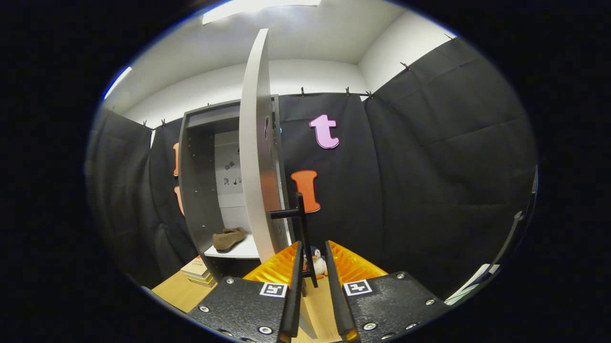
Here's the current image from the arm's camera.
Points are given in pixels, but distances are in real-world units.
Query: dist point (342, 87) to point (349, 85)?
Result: 4.0 inches
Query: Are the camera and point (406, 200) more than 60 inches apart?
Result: nope
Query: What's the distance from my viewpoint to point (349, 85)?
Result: 47.9 inches
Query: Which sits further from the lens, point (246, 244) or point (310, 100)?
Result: point (310, 100)
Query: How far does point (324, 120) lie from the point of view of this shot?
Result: 41.6 inches
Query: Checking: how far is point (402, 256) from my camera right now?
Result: 33.5 inches
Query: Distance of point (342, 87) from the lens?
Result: 47.1 inches
